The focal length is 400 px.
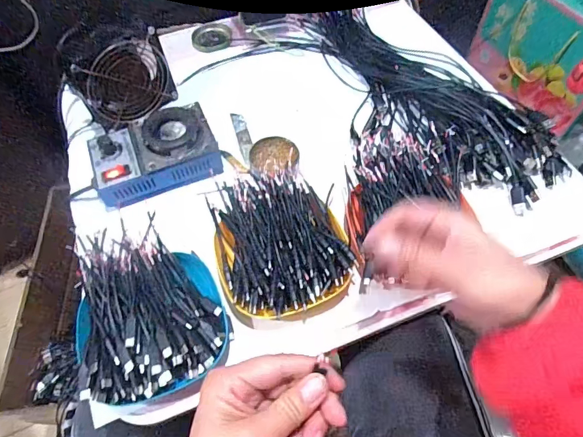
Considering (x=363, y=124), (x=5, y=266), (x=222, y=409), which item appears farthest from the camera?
(x=5, y=266)

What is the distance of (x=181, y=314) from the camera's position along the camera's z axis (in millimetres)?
385

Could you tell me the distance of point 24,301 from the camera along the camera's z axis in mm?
717

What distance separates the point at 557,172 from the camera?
0.494 meters

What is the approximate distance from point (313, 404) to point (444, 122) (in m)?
0.407

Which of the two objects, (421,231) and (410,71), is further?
(410,71)

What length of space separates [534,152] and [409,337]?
0.917 feet

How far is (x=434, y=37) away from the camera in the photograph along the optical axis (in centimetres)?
64.6

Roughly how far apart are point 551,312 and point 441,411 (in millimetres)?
194

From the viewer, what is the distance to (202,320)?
392mm

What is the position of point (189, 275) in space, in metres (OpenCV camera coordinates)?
(-0.106, 0.060, 0.422)

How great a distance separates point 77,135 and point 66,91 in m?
0.075

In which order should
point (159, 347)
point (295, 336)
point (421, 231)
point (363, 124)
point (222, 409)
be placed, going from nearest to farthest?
point (222, 409) < point (421, 231) < point (159, 347) < point (295, 336) < point (363, 124)

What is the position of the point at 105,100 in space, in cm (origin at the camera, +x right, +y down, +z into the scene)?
(-24.1, -15.2, 52.5)

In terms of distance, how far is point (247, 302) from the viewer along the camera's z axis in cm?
40.2

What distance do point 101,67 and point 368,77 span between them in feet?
1.191

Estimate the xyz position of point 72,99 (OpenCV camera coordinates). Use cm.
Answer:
(-31.6, -17.1, 58.4)

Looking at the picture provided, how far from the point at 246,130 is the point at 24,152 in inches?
32.42

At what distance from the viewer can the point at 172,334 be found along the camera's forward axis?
1.208 feet

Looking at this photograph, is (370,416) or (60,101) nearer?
(370,416)

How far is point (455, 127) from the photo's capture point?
0.509m

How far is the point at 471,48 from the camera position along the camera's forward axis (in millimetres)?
990
